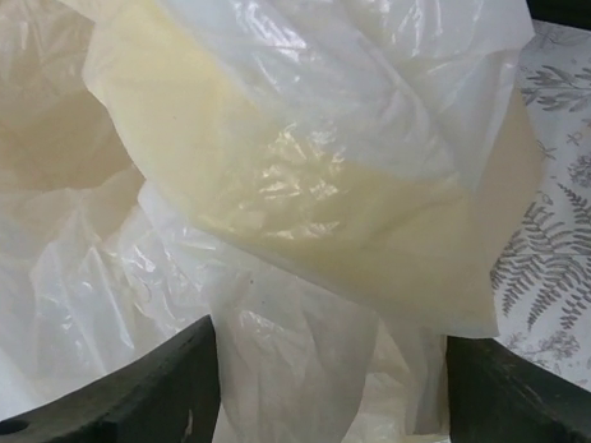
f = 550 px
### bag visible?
Yes

